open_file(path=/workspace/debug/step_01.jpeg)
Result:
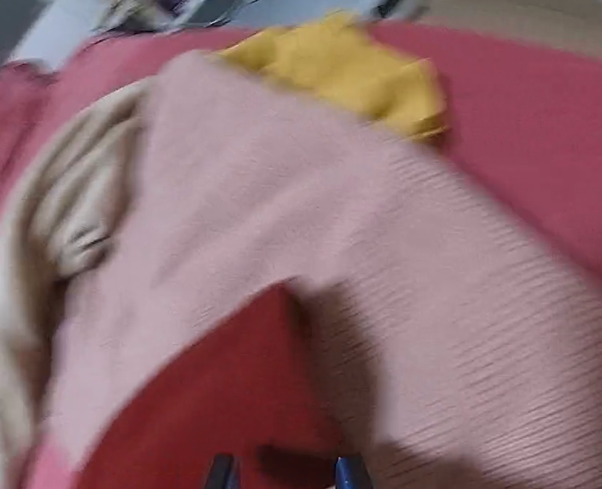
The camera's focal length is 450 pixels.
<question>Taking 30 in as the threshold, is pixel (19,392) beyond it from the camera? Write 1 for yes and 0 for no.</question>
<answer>0</answer>
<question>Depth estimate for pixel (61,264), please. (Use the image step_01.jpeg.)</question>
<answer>13.4 in.</answer>
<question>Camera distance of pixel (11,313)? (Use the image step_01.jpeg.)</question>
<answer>12.8 in.</answer>
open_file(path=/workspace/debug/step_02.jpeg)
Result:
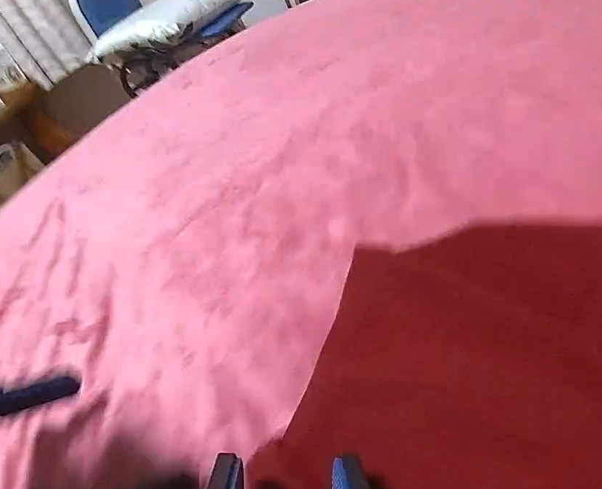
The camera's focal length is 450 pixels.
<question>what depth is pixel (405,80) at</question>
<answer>11.7 in.</answer>
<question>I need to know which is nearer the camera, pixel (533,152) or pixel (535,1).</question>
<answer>Pixel (533,152).</answer>
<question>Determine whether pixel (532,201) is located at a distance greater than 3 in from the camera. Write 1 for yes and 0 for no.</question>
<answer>1</answer>
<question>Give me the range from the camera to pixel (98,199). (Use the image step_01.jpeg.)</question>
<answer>13.2 in.</answer>
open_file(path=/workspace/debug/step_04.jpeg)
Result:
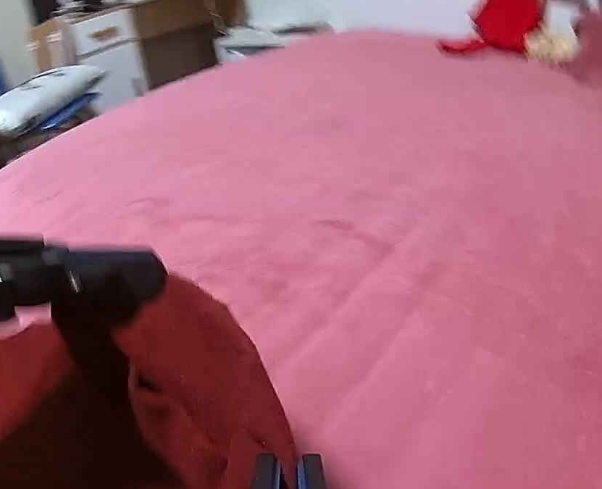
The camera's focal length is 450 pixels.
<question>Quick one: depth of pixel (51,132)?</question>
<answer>43.7 in.</answer>
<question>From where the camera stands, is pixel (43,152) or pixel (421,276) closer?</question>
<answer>Pixel (421,276).</answer>
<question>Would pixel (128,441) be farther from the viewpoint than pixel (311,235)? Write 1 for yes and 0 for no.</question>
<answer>0</answer>
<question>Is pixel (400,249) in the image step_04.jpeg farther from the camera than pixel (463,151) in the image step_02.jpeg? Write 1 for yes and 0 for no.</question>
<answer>1</answer>
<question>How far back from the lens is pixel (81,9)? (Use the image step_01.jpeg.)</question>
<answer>54.5 in.</answer>
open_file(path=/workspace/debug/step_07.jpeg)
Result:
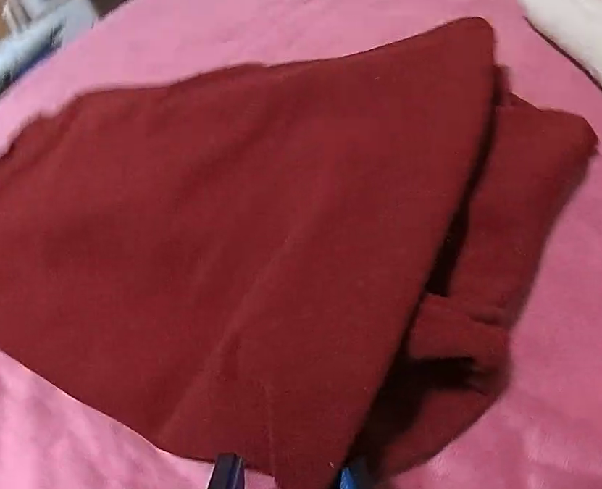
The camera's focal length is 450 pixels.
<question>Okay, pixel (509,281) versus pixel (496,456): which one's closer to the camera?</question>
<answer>Pixel (496,456).</answer>
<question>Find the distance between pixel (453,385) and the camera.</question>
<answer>4.8 in.</answer>
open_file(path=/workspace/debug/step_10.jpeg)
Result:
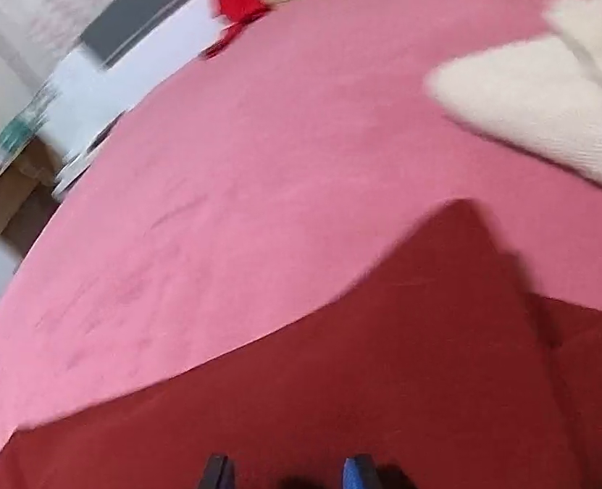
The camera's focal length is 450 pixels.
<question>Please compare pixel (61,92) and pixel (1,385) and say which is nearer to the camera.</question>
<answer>Pixel (1,385).</answer>
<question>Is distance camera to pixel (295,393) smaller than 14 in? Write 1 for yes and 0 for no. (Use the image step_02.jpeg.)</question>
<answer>1</answer>
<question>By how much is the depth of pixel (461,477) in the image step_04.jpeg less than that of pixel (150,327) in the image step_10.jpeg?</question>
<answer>6.2 in.</answer>
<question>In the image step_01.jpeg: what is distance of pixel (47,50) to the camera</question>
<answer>54.5 in.</answer>
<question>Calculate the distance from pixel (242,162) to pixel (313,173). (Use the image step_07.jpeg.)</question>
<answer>1.7 in.</answer>
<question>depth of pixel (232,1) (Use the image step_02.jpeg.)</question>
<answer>45.2 in.</answer>
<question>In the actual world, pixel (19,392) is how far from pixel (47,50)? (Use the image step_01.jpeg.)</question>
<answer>60.1 in.</answer>
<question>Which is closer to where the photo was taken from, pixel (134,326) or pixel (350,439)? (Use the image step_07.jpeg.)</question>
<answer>Pixel (350,439).</answer>
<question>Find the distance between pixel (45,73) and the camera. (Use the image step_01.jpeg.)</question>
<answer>51.9 in.</answer>
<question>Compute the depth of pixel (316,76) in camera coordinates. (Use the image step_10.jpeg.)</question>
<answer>20.7 in.</answer>
